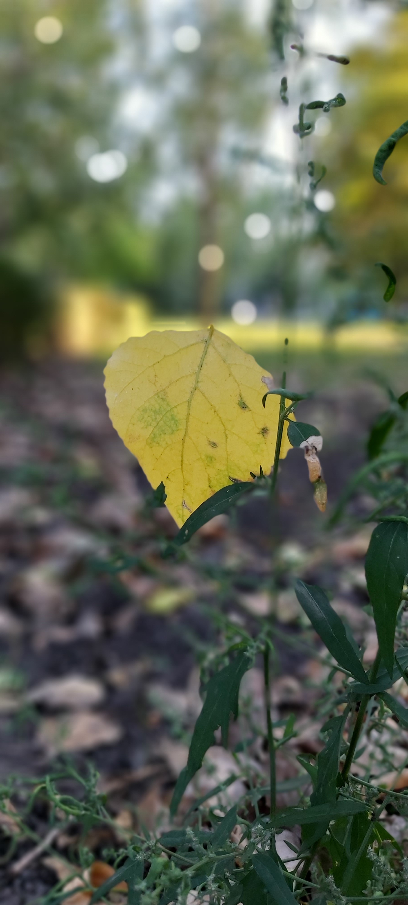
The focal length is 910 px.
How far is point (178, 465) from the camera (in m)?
0.286
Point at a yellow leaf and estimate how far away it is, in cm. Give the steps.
Position in the image: (191, 412)
Edges: (133, 337), (242, 479)
Apparent span = sqrt((242 - 133)^2 + (479 - 337)^2) = 179 px
True span ≈ 5.6 cm
Distance = focal length * true span / apparent span = 910 * 5.6 / 179 = 28.5 cm
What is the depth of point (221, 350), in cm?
28.6
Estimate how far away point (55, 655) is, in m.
0.734
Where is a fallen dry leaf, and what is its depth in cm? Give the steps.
Position in the image: (77, 732)
Edges: (37, 737), (120, 728)
Apparent span = sqrt((120 - 37)^2 + (737 - 728)^2) = 83 px
True span ≈ 5.6 cm
Distance = focal length * true span / apparent span = 910 * 5.6 / 83 = 61.4 cm
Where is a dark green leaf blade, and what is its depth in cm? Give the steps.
Position in the image: (212, 719)
Edges: (170, 812), (243, 651)
Apparent span = sqrt((243 - 170)^2 + (812 - 651)^2) = 177 px
True span ≈ 5.5 cm
Distance = focal length * true span / apparent span = 910 * 5.5 / 177 = 28.3 cm
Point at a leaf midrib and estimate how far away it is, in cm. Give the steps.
Position in the image: (190, 402)
Edges: (183, 498), (210, 326)
Apparent span = sqrt((210 - 183)^2 + (498 - 326)^2) = 174 px
True span ≈ 5.5 cm
Distance = focal length * true span / apparent span = 910 * 5.5 / 174 = 28.8 cm
